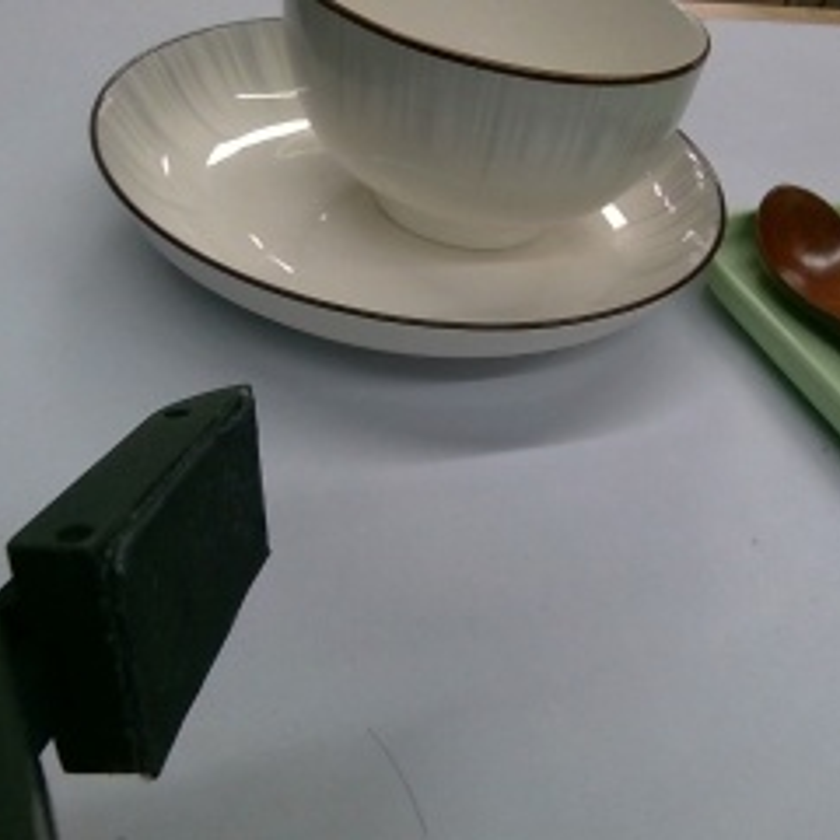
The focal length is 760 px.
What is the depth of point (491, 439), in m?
0.19
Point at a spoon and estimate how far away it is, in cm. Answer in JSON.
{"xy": [813, 253], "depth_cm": 25.3}
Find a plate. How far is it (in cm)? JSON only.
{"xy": [271, 229], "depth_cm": 22.7}
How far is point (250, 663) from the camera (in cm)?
14.2
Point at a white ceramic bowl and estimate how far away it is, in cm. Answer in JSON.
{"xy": [495, 110], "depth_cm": 16.9}
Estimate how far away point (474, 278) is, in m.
0.22
